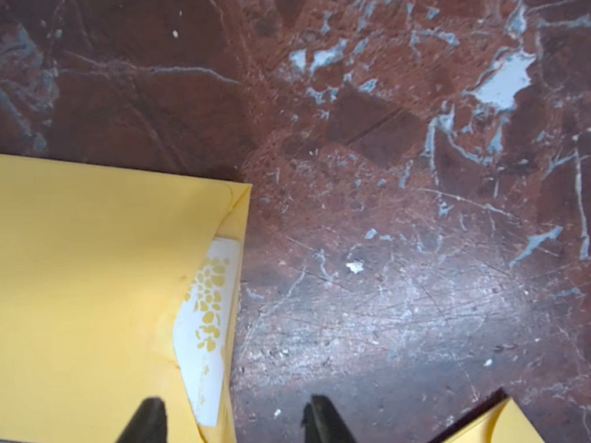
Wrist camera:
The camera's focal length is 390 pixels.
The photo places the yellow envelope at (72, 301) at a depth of 0.139 m.
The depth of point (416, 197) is 0.150 m.
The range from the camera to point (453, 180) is 0.150 m.
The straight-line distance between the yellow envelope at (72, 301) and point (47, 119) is 0.064 m.
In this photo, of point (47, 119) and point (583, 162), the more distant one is point (583, 162).
